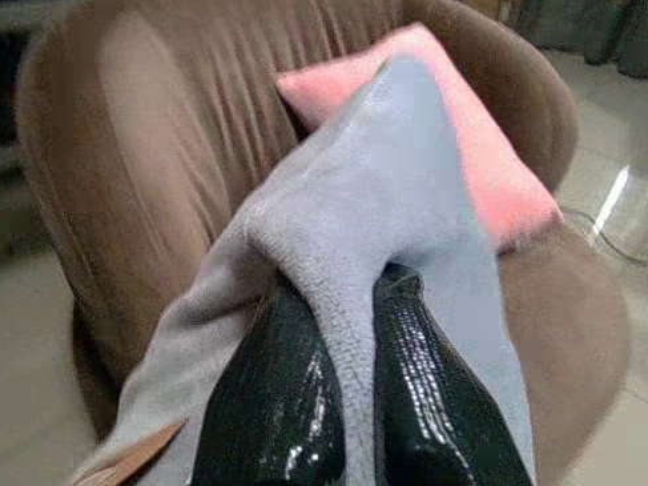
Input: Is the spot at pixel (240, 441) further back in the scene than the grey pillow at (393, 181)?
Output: No.
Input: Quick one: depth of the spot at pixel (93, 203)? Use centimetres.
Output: 43.7
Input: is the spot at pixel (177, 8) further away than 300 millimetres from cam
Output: Yes.
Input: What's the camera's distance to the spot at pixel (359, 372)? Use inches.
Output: 2.8
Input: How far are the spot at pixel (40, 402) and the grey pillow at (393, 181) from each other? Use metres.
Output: 1.066
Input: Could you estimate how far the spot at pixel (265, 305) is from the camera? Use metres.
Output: 0.076
